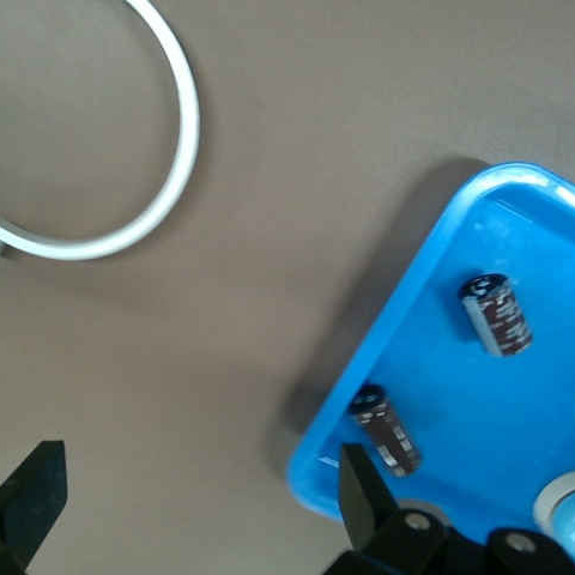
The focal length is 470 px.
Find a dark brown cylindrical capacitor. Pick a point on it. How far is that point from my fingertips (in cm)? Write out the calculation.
Where the fingertips would meet: pixel (202, 468), depth ≈ 16.4 cm
Dark brown cylindrical capacitor: pixel (373, 410), depth ≈ 31.0 cm
Forward = object depth - fingertip depth = 31.0 - 16.4 = 14.6 cm
Right of the fingertips ≈ 10.5 cm
Down from the fingertips ≈ 1.6 cm
Total distance = √(forward² + right² + down²) = √(14.6² + 10.5² + 1.6²) = 18.1 cm
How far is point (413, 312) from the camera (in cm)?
31.4
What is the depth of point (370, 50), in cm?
26.7
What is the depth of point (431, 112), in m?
0.28
